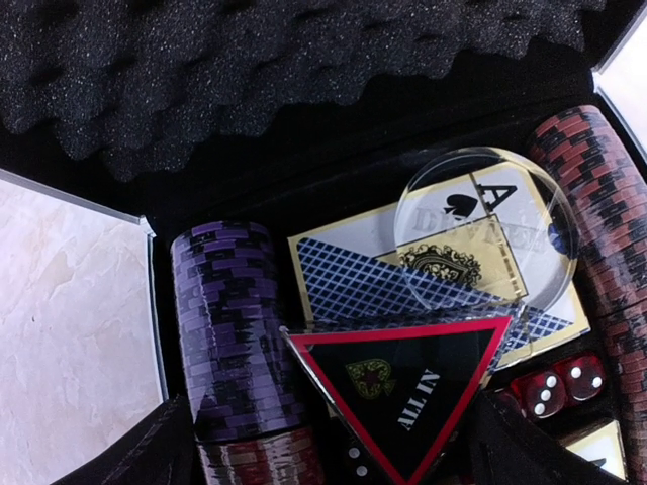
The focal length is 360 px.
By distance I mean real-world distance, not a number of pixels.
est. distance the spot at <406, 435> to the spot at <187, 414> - 64 millimetres
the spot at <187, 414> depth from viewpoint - 92 millimetres
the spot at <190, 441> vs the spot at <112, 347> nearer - The spot at <190, 441>
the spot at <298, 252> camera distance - 124 millimetres
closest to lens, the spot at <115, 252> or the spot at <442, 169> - The spot at <442, 169>
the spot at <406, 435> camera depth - 88 millimetres
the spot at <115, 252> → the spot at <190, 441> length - 130 millimetres
